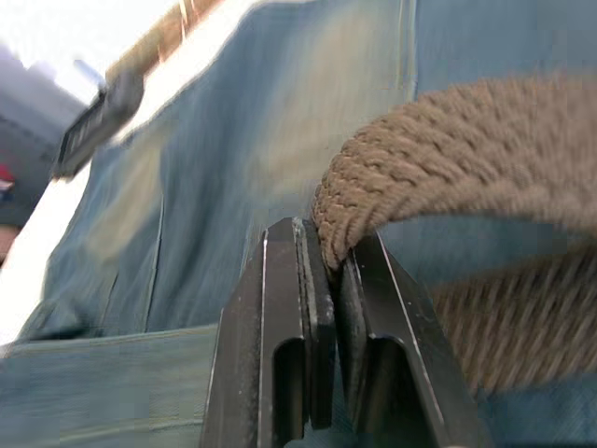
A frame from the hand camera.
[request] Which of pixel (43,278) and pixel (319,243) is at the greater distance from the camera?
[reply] Pixel (43,278), it's more distant.
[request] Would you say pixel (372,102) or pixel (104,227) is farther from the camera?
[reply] Probably pixel (104,227).
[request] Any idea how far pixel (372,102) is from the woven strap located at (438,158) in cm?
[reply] Looks like 14.0 centimeters.
